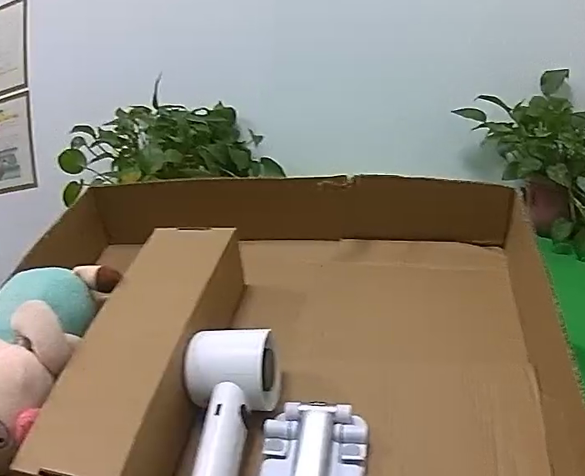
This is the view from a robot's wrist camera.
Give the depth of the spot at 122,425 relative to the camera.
27.6 centimeters
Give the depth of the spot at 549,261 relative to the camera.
86.2 centimeters
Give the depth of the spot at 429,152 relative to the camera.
127.8 centimeters
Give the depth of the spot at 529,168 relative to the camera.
96.4 centimeters
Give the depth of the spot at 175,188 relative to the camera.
53.5 centimeters
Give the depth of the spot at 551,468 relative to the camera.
27.6 centimeters
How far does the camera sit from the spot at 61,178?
151.1 centimeters
